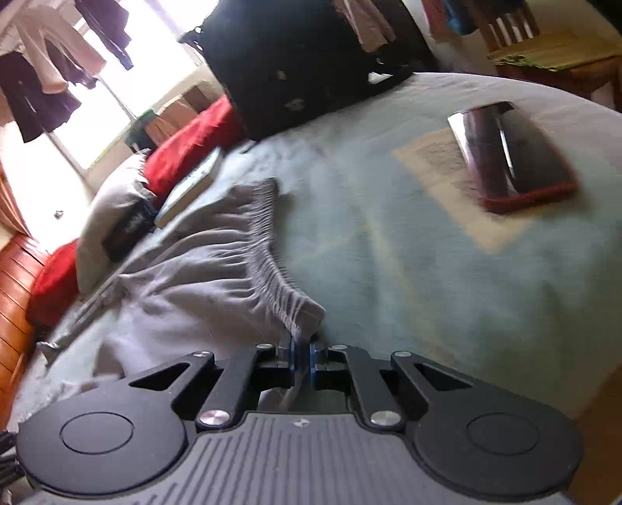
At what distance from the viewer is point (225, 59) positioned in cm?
52.8

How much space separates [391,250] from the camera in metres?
0.18

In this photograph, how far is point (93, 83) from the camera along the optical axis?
1.57 m

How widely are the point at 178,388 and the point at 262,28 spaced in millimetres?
642

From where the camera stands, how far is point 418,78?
1.328 feet

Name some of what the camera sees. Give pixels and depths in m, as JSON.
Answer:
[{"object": "elastic waistband", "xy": [267, 248], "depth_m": 0.226}, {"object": "phone", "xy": [509, 150], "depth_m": 0.164}]

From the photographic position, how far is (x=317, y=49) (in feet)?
1.48

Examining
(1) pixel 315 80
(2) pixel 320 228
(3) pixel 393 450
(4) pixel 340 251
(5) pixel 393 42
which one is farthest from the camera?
(5) pixel 393 42

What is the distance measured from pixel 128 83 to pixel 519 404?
9.545 feet

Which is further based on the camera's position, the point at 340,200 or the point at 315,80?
the point at 315,80

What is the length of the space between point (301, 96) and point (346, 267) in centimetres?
47.5

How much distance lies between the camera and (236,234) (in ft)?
0.91

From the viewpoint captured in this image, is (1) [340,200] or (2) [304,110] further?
(2) [304,110]

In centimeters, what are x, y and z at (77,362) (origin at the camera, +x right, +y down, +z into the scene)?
(-39.8, 16.8, 38.0)

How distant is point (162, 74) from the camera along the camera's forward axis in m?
1.88

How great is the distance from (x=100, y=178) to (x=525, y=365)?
121.57 inches

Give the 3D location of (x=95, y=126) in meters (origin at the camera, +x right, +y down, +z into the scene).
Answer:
(-1.933, -1.323, 1.969)

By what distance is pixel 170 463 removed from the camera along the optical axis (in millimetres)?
40
